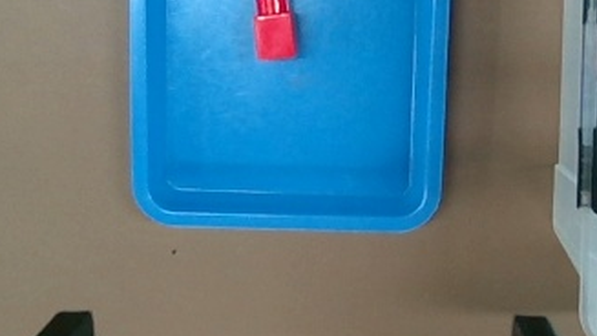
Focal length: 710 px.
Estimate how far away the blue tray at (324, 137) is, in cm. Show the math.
Real size ≈ 26.2 cm
Opposite edges: (129, 24), (445, 33)
Size in the image = √((445 − 129)² + (33 − 24)²) = 316 px
Distance from the camera = focal length × real size ÷ size in the image = 710 × 26.2 ÷ 316 = 58.9 cm
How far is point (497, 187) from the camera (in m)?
0.633
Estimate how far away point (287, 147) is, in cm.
62.7
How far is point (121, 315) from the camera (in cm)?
64.5
